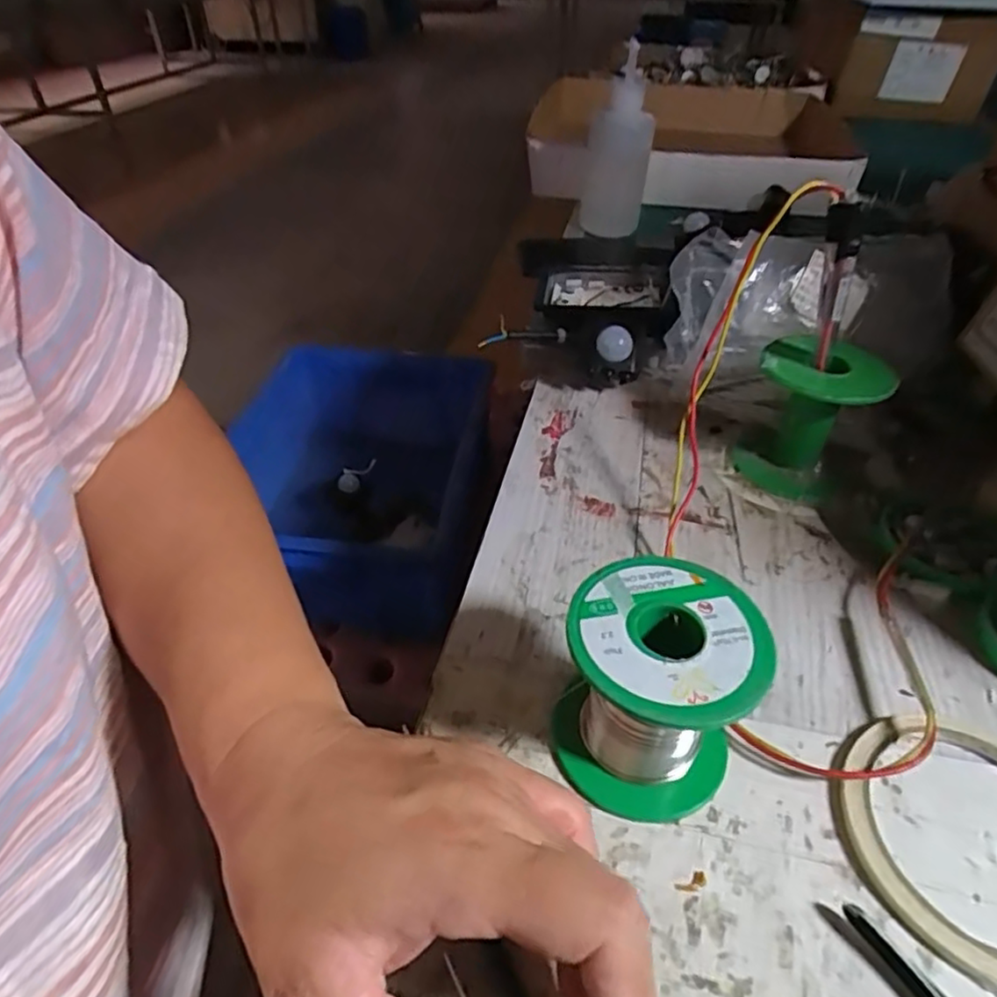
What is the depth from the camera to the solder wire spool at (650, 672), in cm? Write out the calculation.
Opposite edges: (659, 556), (659, 823)
True size parallel to the image plane ~ 9.9 cm
Size in the image = 823 - 556 = 267 px
Focal length ~ 660 px
Depth = focal length * true size / size in the image = 660 * 9.9 / 267 = 24.5 cm
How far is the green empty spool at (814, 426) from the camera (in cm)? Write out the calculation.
Opposite edges: (854, 345), (751, 484)
True size parallel to the image plane ~ 9.9 cm
Size in the image = sqrt((854 - 751)**2 + (484 - 345)**2) = 173 px
Depth = focal length * true size / size in the image = 660 * 9.9 / 173 = 37.8 cm
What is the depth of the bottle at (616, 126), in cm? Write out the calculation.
Opposite edges: (636, 39), (602, 237)
True size parallel to the image plane ~ 21.1 cm
Size in the image = sqrt((636 - 602)**2 + (237 - 39)**2) = 201 px
Depth = focal length * true size / size in the image = 660 * 21.1 / 201 = 69.3 cm
